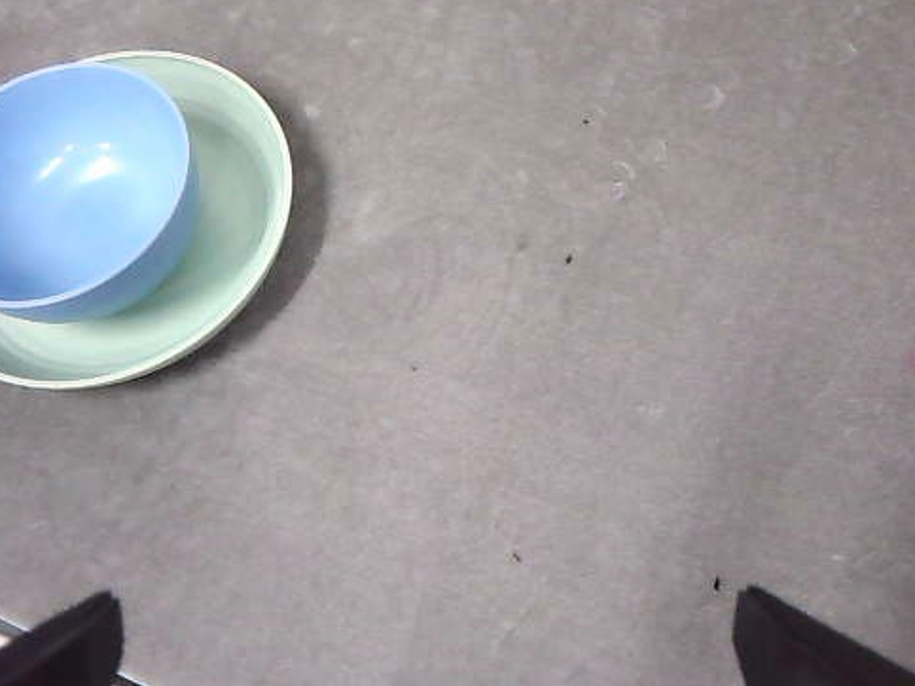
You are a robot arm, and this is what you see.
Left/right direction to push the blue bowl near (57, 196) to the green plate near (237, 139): right.
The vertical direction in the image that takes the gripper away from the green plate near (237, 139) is down.
